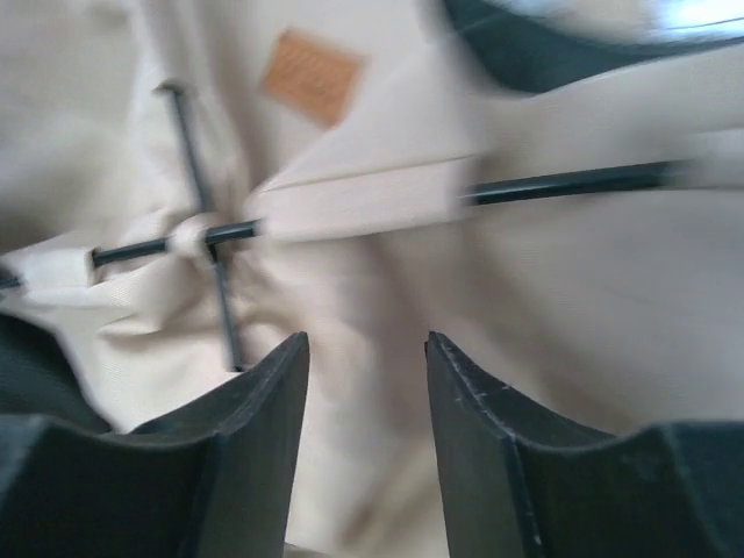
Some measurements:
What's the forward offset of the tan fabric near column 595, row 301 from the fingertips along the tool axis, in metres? 0.028
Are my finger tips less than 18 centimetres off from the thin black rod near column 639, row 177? Yes.
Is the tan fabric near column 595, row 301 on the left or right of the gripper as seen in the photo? right
